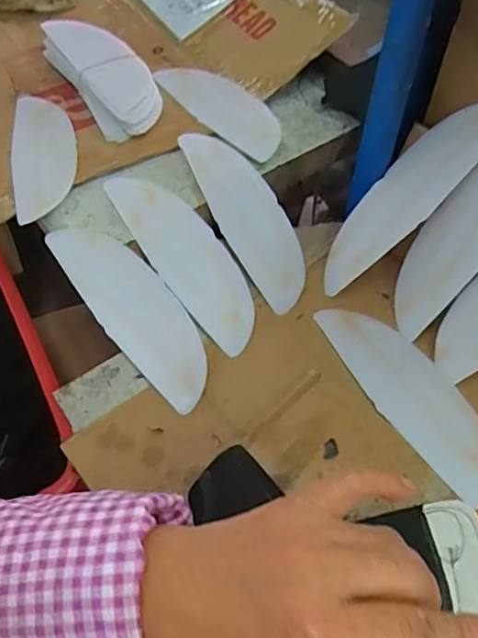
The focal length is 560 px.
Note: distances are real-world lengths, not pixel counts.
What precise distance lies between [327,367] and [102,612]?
33.3 centimetres

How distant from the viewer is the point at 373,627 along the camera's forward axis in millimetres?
212

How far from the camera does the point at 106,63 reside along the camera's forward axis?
68.5 cm

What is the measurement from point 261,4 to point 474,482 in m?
0.616

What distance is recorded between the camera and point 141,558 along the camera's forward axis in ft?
0.782

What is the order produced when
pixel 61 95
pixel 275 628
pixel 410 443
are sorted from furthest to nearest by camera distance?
pixel 61 95 > pixel 410 443 > pixel 275 628

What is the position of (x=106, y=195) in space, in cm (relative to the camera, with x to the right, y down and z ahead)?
(-13.9, -13.0, 58.6)

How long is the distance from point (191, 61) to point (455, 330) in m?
0.478

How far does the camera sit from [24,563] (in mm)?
247

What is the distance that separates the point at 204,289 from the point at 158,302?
48mm

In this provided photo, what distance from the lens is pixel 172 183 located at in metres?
0.612

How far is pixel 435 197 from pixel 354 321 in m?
0.135

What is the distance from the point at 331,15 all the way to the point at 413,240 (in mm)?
307

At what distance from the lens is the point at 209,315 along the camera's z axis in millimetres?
558

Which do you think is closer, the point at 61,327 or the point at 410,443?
the point at 410,443

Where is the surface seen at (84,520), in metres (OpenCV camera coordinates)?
(-0.072, 0.095, 0.256)

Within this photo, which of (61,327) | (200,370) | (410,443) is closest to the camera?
(410,443)

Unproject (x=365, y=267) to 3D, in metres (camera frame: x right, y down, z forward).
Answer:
(0.123, -0.050, 0.560)

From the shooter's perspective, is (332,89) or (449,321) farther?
(332,89)

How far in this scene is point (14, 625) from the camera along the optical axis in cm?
23.7

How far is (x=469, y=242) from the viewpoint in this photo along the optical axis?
1.707 ft

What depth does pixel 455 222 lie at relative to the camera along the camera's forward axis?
1.744ft

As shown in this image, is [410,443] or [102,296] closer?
[410,443]
